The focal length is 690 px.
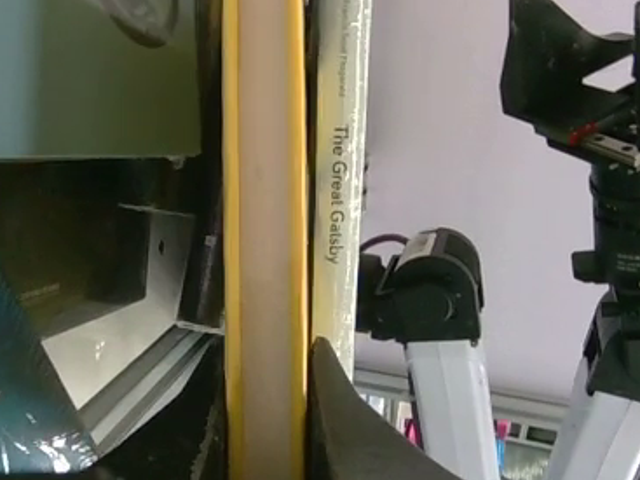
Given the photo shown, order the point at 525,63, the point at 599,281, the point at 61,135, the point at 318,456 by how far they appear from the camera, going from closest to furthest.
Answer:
the point at 318,456 < the point at 61,135 < the point at 525,63 < the point at 599,281

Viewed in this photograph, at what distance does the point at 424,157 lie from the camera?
0.806 meters

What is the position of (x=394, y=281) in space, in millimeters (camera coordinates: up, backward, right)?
(-30, -495, 53)

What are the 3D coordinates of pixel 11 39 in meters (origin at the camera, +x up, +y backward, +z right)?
(0.036, -0.121, -0.056)

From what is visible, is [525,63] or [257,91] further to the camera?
[525,63]

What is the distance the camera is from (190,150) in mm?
199

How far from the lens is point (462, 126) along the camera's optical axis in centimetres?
78.3

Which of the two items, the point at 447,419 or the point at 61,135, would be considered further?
the point at 447,419

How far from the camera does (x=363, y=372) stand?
0.886 metres

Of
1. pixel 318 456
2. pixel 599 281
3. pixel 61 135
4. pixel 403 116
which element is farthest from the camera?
pixel 403 116

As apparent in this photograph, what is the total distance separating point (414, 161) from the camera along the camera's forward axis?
2.660 feet

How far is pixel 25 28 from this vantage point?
125 millimetres

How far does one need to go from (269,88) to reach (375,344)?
786 millimetres

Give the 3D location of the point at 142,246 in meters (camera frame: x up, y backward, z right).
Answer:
(-0.003, -0.262, -0.069)

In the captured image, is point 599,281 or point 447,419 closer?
point 599,281

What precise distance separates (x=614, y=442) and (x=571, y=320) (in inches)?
13.78

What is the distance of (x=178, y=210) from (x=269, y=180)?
15.9 centimetres

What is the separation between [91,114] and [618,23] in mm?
693

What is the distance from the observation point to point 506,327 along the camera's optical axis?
0.849 m

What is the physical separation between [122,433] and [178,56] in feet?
0.611

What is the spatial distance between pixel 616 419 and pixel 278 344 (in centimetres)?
45.3

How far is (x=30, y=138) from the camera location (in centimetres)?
12.6

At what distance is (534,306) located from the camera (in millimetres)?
830
